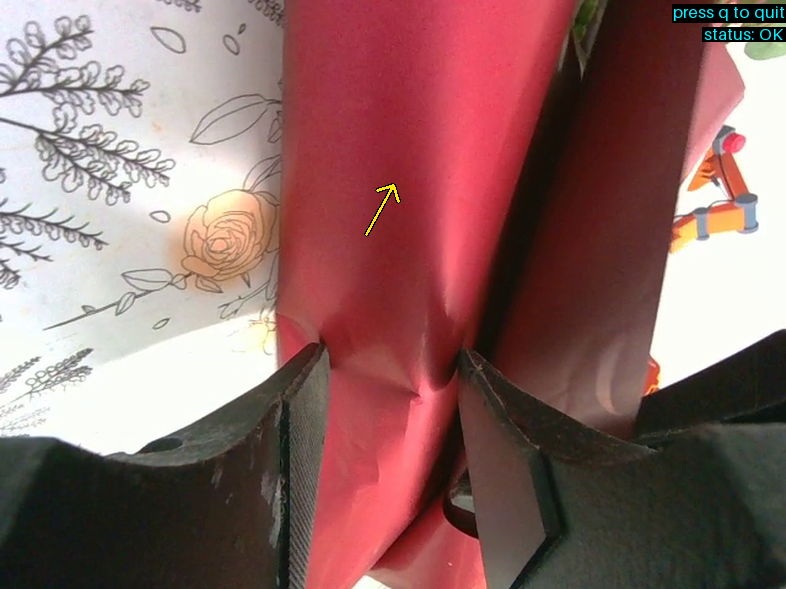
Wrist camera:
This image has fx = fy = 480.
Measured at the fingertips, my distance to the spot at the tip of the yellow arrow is 61 millimetres.
